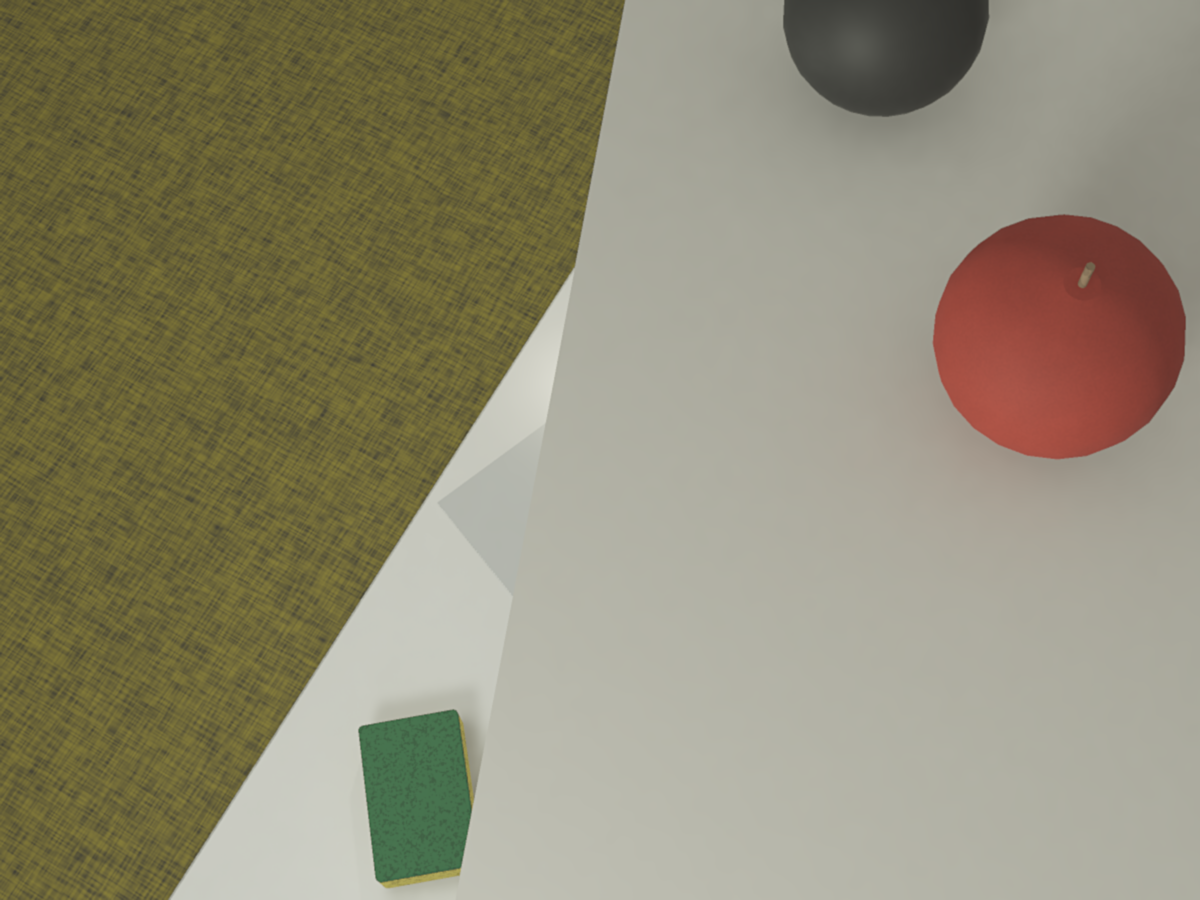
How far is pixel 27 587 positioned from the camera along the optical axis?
6.310 ft

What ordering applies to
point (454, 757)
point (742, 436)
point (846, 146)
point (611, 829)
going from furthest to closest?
point (454, 757) > point (846, 146) > point (742, 436) > point (611, 829)

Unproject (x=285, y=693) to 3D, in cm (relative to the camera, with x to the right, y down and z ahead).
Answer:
(-34.9, 27.1, 186.2)

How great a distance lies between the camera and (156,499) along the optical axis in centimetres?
195.8

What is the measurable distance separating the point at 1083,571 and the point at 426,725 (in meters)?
0.73

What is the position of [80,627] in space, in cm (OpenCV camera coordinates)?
(-58.9, 20.1, 190.2)

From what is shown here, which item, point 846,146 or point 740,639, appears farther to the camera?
point 846,146

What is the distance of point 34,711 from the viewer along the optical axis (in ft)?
6.13

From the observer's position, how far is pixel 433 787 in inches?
45.50

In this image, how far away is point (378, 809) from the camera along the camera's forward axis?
1.15 meters

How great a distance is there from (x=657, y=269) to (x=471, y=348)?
4.827 ft

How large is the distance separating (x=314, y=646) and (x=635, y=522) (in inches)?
55.66

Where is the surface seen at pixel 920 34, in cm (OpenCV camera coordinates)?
(9.9, -12.9, 52.0)

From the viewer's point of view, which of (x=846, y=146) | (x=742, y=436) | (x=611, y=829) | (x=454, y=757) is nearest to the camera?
(x=611, y=829)

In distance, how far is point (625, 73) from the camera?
585 mm

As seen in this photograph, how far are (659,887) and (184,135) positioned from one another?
72.25 inches

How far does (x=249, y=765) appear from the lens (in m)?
1.83

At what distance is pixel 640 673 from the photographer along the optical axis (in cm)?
50.3

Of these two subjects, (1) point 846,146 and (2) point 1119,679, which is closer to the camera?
(2) point 1119,679

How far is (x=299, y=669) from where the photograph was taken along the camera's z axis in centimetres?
187.2

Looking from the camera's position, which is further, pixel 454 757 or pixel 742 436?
pixel 454 757

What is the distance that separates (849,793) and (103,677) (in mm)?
1535

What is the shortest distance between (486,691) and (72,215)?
116.6 centimetres
